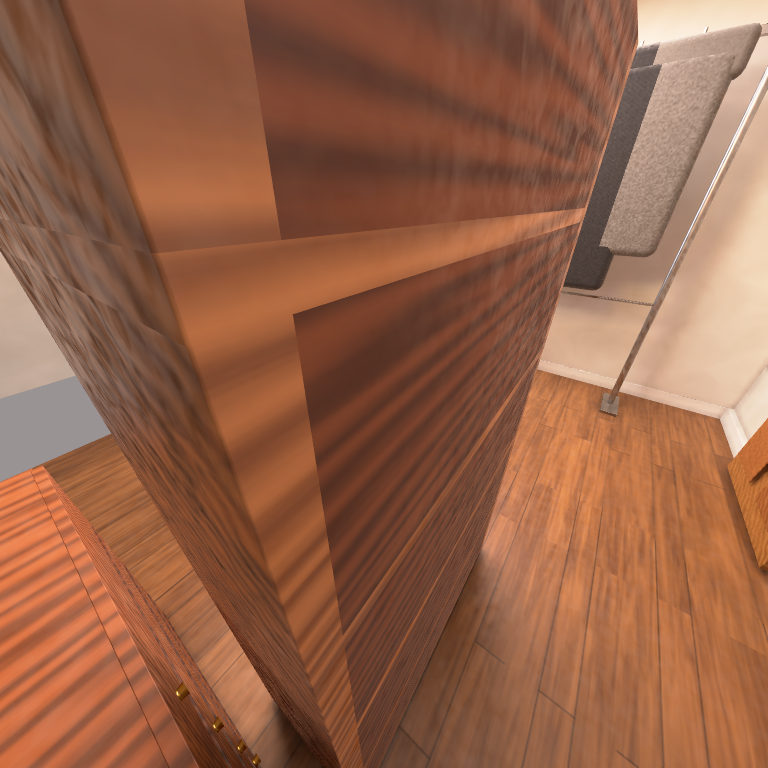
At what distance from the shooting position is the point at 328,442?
19.9 centimetres

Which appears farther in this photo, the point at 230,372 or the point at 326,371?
the point at 326,371

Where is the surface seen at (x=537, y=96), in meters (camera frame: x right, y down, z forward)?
(0.153, -0.286, 0.299)

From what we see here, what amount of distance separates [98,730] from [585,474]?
2508mm

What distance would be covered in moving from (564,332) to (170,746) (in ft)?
11.960

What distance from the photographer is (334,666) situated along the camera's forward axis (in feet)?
1.131

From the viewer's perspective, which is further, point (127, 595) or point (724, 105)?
point (724, 105)

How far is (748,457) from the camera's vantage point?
6.375 feet

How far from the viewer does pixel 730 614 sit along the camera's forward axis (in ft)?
4.637

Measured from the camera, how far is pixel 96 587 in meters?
0.632

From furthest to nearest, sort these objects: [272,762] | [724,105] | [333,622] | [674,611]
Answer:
[724,105] → [674,611] → [272,762] → [333,622]

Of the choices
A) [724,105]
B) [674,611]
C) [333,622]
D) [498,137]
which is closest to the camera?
[498,137]

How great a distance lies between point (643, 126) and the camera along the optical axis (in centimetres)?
186.8

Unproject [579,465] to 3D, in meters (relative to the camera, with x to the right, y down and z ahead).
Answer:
(1.433, 0.597, 2.205)

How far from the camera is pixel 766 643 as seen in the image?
1.321 m

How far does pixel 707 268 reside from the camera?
2360 millimetres

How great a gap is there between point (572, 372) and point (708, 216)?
1.558 m

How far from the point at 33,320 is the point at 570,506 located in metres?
4.867

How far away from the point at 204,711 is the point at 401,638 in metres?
0.583

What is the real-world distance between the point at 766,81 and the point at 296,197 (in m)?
3.115

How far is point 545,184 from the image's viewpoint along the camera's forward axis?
1.381 ft

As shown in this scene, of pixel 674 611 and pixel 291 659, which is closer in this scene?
pixel 291 659

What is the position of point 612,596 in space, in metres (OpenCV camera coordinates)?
(1.120, 1.042, 1.475)
